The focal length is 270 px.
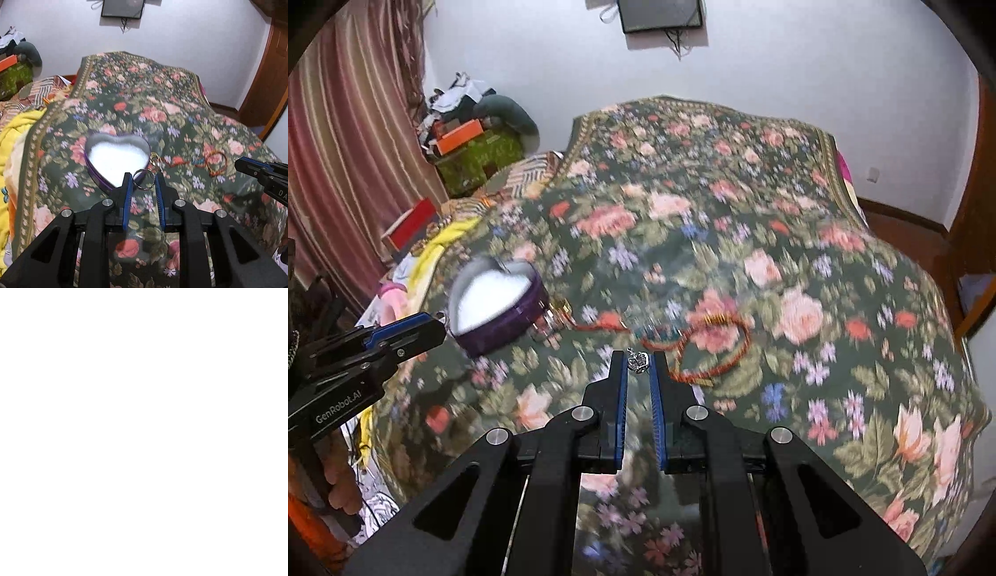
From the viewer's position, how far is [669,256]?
0.813 feet

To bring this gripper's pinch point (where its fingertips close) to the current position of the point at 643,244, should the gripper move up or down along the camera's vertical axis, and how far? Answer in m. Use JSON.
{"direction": "up", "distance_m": 0.081}

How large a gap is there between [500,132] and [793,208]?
166.4 cm

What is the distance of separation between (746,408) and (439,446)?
0.773 feet

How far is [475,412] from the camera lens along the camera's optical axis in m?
0.178

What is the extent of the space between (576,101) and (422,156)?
1061 millimetres

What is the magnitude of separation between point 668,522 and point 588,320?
0.176 meters

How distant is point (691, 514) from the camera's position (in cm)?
11.2

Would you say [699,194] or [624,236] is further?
[699,194]

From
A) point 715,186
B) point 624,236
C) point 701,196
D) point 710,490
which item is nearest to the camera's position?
point 710,490

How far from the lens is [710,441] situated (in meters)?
0.065

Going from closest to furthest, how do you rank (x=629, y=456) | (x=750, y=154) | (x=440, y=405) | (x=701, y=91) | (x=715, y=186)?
1. (x=629, y=456)
2. (x=440, y=405)
3. (x=715, y=186)
4. (x=750, y=154)
5. (x=701, y=91)

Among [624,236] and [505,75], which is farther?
[505,75]

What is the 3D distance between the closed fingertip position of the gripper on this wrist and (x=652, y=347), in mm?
85

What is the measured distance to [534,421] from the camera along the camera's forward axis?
175 millimetres

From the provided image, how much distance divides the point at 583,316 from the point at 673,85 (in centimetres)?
143.6

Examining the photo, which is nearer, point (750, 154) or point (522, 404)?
point (522, 404)

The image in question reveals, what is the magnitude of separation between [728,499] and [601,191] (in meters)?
0.343

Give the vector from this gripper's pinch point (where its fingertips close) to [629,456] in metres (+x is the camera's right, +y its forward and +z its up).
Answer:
(-0.004, 0.026, -0.069)

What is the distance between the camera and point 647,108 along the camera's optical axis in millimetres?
654

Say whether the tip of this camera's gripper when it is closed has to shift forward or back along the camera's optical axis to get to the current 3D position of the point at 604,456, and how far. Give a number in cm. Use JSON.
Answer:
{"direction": "back", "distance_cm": 6.4}

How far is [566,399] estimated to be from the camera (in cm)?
18.6

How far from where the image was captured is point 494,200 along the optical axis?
925mm

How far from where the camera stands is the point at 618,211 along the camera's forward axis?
0.977 ft

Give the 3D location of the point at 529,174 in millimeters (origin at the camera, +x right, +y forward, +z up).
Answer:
(-424, 986, 485)

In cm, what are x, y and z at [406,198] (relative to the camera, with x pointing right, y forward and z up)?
(-145.0, 122.4, 60.6)

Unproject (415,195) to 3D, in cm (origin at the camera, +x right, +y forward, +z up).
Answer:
(-140.2, 126.4, 62.7)
